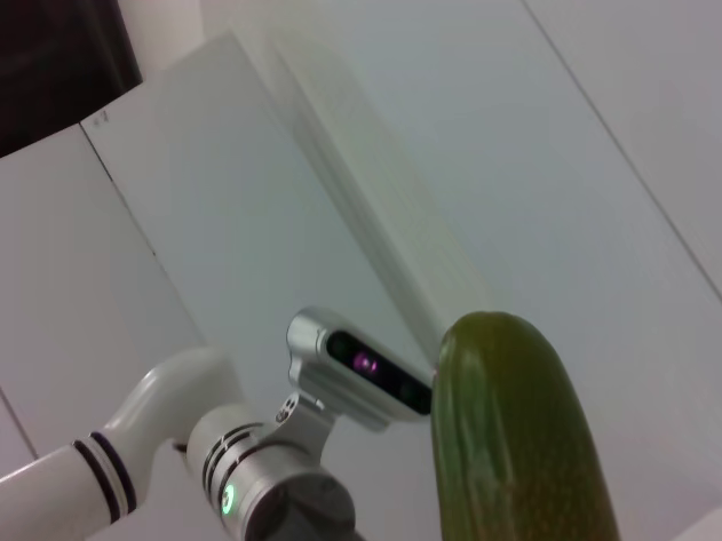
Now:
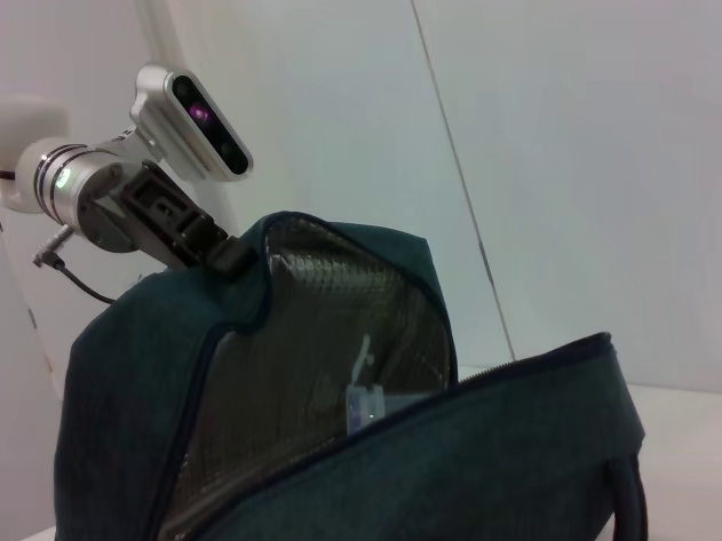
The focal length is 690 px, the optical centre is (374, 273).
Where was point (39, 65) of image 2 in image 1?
[236, 238]
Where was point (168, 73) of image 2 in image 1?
[320, 332]
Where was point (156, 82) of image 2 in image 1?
[308, 344]
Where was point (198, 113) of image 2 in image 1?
[364, 364]
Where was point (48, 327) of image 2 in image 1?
hidden
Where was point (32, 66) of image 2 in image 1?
[231, 241]
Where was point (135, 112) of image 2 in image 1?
[294, 377]
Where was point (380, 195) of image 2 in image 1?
[608, 317]
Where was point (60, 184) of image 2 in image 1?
[227, 504]
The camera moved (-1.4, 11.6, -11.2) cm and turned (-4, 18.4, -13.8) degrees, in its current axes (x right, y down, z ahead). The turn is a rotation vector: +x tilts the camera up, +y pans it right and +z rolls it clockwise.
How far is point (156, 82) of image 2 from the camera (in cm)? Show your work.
In image 1: (308, 344)
Lens distortion: small
Corrected for the turn = (308, 344) rotated by (4, -18.4, 13.8) degrees = (61, 252)
Disparity in y = 252 - 82 = 170 px
Pixels from centre = 252 - 273 = -21 px
Depth = (focal length * move down - pixels from centre * move ahead) / disparity = (690 * 11.6 - (-21) * (-11.2)) / 170 = (8004 - 235.2) / 170 = 7768.8 / 170 = 45.7 cm
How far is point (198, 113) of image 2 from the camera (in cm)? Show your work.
In image 1: (364, 364)
Lens distortion: small
Corrected for the turn = (364, 364) rotated by (4, -18.4, 13.8) degrees = (119, 287)
Disparity in y = 287 - 113 = 174 px
Pixels from centre = 287 - 273 = 14 px
Depth = (focal length * move down - pixels from centre * move ahead) / disparity = (690 * 11.6 - 14 * (-11.2)) / 174 = (8004 - (-156.8)) / 174 = 8160.8 / 174 = 46.9 cm
